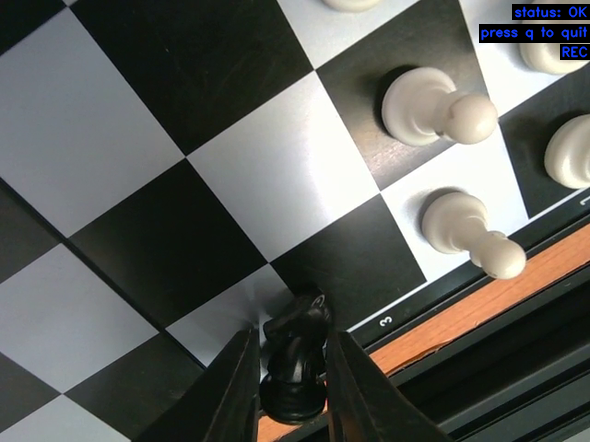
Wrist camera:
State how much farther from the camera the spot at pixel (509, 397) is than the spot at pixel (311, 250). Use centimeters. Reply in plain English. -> How much farther the spot at pixel (509, 397) is than the spot at pixel (311, 250) from the camera: 6.4 cm.
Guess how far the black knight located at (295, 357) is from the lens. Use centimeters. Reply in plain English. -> Along the camera's viewing axis, the black knight located at (295, 357) is 9.1 cm out.
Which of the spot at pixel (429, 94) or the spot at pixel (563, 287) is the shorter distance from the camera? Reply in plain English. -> Of the spot at pixel (429, 94) and the spot at pixel (563, 287), the one in front from the camera's view is the spot at pixel (429, 94).
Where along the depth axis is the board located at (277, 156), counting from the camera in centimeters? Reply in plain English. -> The board located at (277, 156) sits 7.8 cm from the camera.
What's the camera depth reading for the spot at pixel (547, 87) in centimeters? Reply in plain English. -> The spot at pixel (547, 87) sits 8.3 cm from the camera.
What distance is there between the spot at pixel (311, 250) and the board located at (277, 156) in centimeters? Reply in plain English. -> The spot at pixel (311, 250) and the board located at (277, 156) sit about 2.5 cm from each other.
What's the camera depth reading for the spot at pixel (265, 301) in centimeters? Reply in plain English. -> Looking through the camera, the spot at pixel (265, 301) is about 9.3 cm away.
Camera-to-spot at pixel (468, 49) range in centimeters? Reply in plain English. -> The distance between the camera and the spot at pixel (468, 49) comes out to 7.6 cm.
